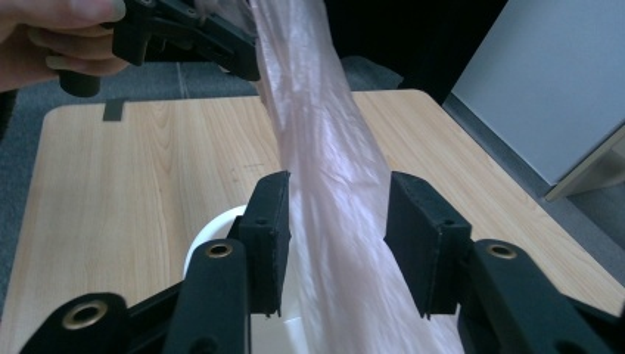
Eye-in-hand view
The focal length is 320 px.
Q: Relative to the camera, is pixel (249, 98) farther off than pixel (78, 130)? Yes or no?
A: Yes.
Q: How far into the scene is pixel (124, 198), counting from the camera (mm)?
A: 327
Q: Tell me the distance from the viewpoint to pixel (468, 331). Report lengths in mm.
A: 64
